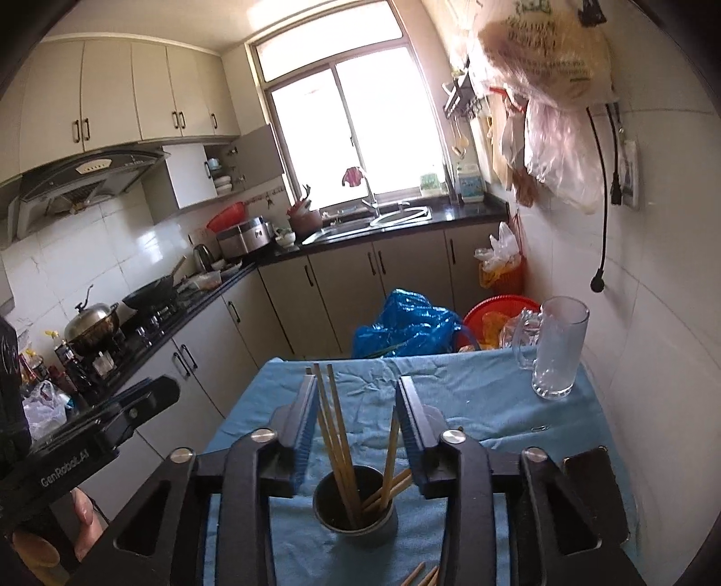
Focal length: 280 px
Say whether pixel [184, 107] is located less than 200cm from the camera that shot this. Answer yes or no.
yes
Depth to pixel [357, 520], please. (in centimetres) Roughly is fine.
Close to 24cm.
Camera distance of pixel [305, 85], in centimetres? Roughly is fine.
Approximately 152cm.
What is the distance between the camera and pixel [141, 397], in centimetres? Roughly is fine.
The depth is 12cm.
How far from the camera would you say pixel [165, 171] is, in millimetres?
Estimated at 1171mm.
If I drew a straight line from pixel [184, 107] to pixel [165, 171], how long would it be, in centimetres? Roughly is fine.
Roughly 46cm in a straight line.
